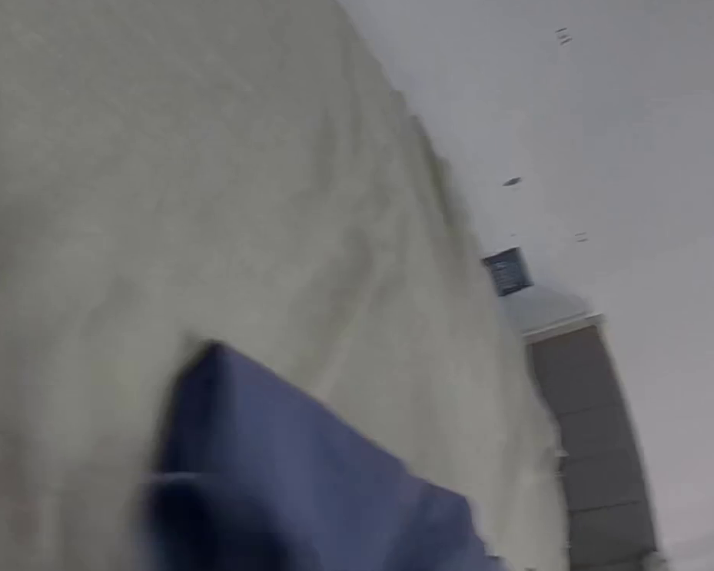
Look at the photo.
- Depth order question: does the point at (431, 293) come after the point at (283, 24) going away from the camera? Reply YES or NO.
- YES
- From the camera, how far is the point at (433, 361) (inches)? No need to be exact.
- approx. 14 inches
- So how far away from us is the point at (62, 94) in this picture (inches)? No need to be exact.
- approx. 4 inches
- Range to the point at (224, 424) (inches)? No need to be exact.
- approx. 4 inches
- Checking: how far is the point at (523, 512) from my camera right now (inches)? No need to be exact.
- approx. 23 inches
- Tell me how far into the scene the point at (479, 217) sits, measured from the camera. I need it in inches. No need to be exact.
- approx. 51 inches
